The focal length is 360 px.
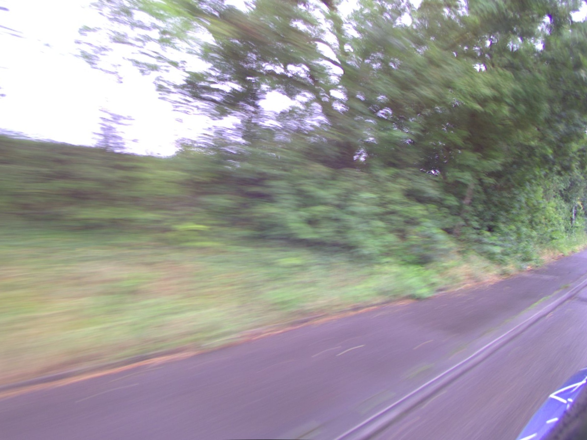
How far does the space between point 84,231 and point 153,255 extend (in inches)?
36.2

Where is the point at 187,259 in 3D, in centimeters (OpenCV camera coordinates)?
(-141, 51, 477)

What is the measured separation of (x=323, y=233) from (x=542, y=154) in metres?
10.2

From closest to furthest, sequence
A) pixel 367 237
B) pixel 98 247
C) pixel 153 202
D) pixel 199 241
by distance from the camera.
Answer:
pixel 98 247, pixel 153 202, pixel 199 241, pixel 367 237

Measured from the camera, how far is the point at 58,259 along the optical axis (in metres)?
3.88

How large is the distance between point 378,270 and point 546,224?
13.9 m

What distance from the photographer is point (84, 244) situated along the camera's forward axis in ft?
13.9

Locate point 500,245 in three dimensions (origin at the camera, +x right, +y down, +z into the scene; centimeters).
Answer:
(619, 75, 1140)

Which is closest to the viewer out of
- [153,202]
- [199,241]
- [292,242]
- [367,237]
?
[153,202]

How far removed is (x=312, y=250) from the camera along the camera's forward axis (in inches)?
250

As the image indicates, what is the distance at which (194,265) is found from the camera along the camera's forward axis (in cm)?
476

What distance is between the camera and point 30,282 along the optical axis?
3.56m

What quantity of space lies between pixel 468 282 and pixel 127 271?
6.68m

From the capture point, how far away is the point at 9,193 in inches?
156

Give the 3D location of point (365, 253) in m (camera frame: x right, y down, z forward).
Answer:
(1.28, 0.57, 6.64)

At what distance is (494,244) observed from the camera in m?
10.3

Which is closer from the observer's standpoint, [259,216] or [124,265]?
[124,265]

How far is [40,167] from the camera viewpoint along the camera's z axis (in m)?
4.08

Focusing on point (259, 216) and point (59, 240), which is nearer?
point (59, 240)

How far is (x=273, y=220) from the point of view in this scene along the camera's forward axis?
5.96 m

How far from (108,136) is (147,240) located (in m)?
1.37

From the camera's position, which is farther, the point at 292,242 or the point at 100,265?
the point at 292,242

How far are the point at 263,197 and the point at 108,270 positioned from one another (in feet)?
8.66
